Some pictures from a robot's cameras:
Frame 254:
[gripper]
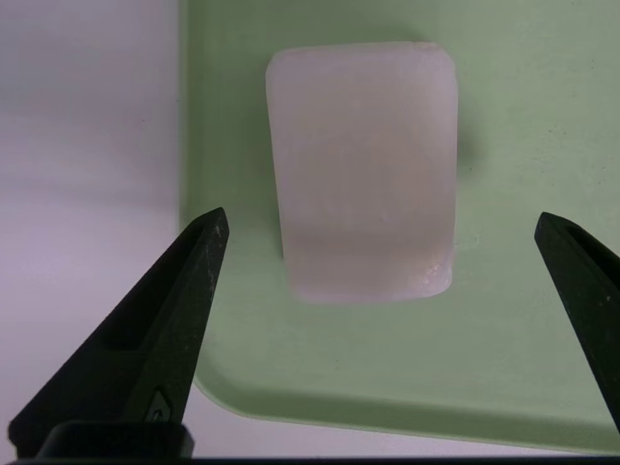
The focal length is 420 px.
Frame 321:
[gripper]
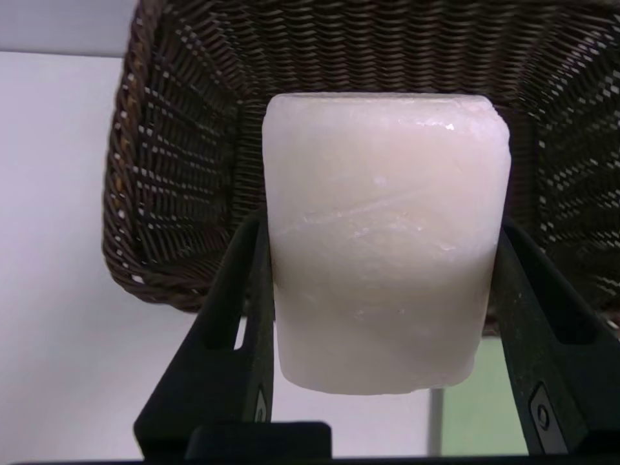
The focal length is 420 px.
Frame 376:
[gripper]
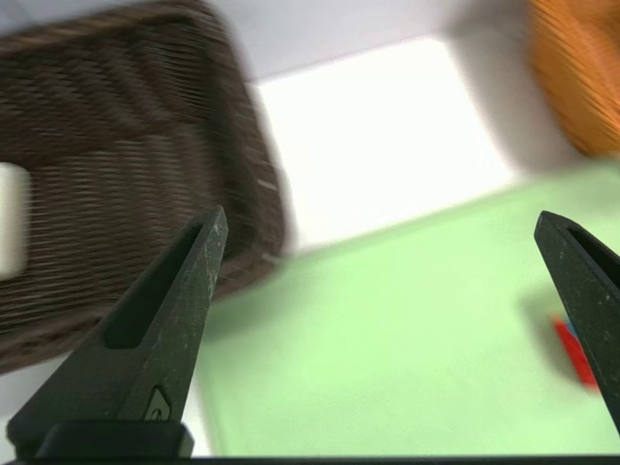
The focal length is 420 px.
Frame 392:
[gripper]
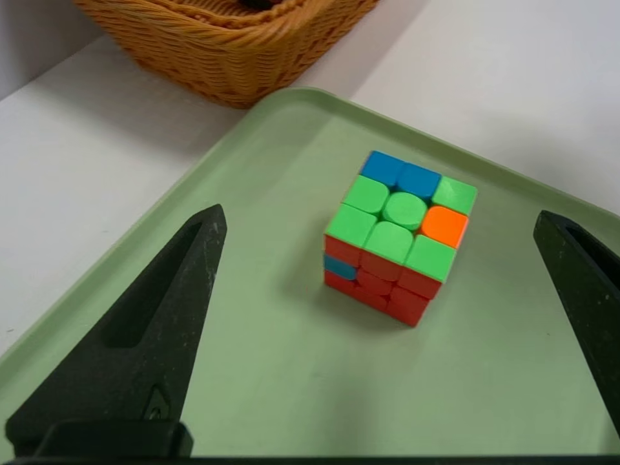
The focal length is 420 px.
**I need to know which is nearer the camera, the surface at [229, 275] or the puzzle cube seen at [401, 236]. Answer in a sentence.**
When the surface at [229, 275] and the puzzle cube seen at [401, 236] are compared by distance to the camera, the closer is the puzzle cube seen at [401, 236].

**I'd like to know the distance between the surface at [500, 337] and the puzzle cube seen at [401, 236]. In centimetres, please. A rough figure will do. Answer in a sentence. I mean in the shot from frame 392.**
The segment joining the surface at [500, 337] and the puzzle cube seen at [401, 236] has a length of 9cm.

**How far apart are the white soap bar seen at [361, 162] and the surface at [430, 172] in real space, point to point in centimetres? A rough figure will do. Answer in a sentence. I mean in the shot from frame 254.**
Going straight from the white soap bar seen at [361, 162] to the surface at [430, 172] covers 2cm.

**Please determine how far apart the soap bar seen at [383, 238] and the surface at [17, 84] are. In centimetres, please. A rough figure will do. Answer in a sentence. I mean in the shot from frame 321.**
In the real scene, the soap bar seen at [383, 238] and the surface at [17, 84] are separated by 42cm, point to point.

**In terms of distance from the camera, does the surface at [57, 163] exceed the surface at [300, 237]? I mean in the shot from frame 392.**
yes

